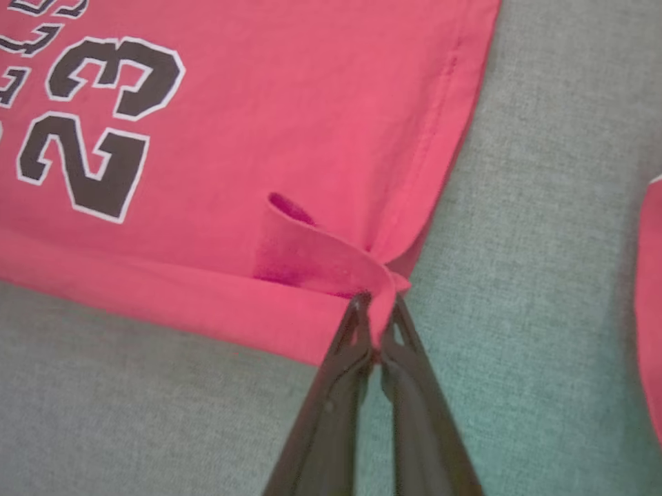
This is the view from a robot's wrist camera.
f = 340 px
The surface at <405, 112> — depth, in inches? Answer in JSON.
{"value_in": 5.7}
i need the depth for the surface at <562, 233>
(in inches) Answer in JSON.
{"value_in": 5.0}
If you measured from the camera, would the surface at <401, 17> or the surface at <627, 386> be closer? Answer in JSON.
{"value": "surface at <627, 386>"}
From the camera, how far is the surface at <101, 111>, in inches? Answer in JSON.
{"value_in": 7.2}
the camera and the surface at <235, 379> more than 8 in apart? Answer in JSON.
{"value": false}
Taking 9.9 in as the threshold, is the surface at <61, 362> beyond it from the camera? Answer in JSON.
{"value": false}
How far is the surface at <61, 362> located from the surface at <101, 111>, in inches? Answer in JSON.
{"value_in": 4.9}
